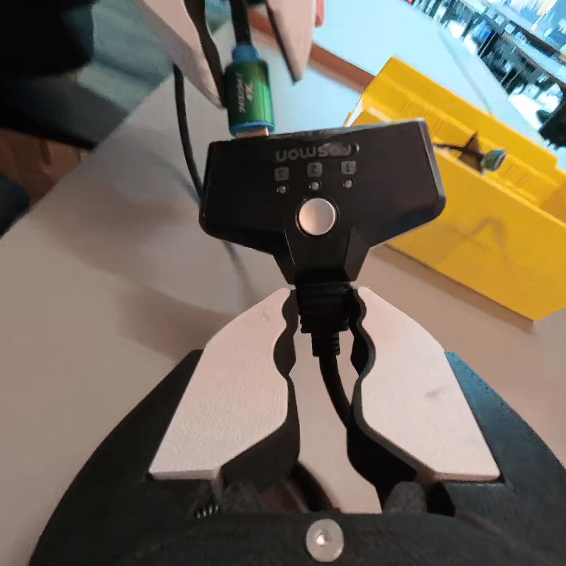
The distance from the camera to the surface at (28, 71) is 30.2 cm.
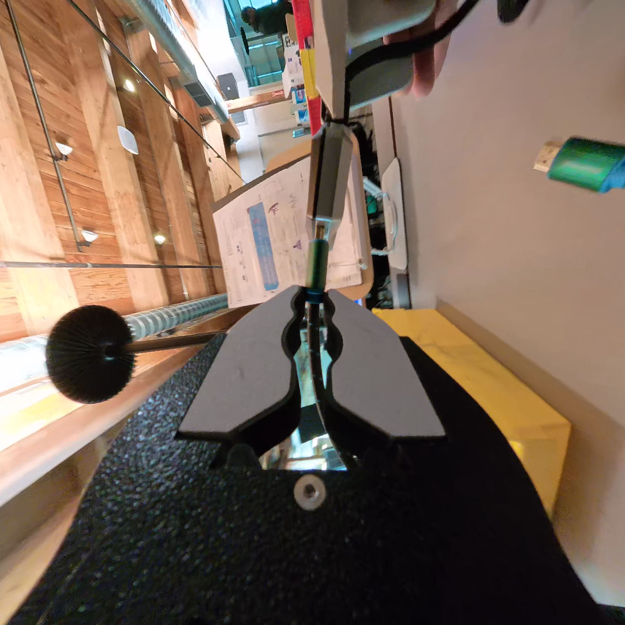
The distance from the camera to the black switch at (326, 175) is 11.5 cm.
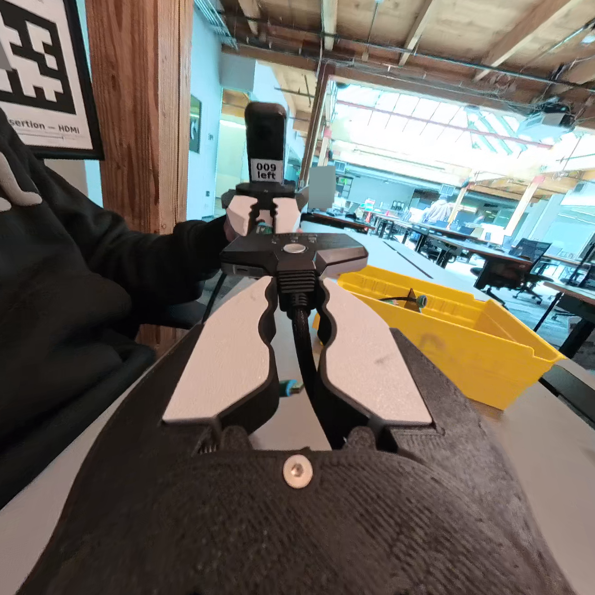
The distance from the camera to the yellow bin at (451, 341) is 32.1 cm.
